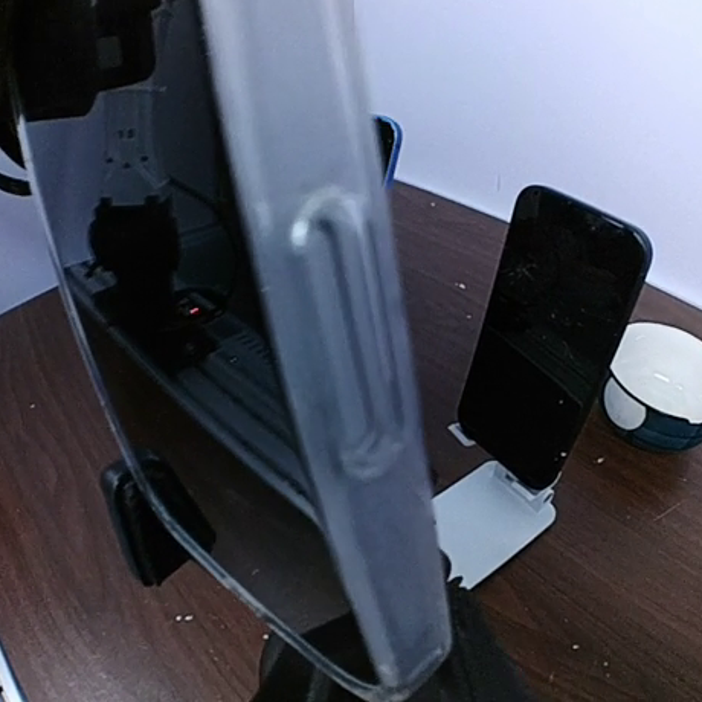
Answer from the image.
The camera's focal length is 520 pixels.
Question: Moving sideways, through which edge could the phone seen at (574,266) leave the frame after the shorter trip: left or right?
Answer: right

Question: Once the photo is flipped top to bottom, which side of the frame holds the phone, right or left?
Answer: right

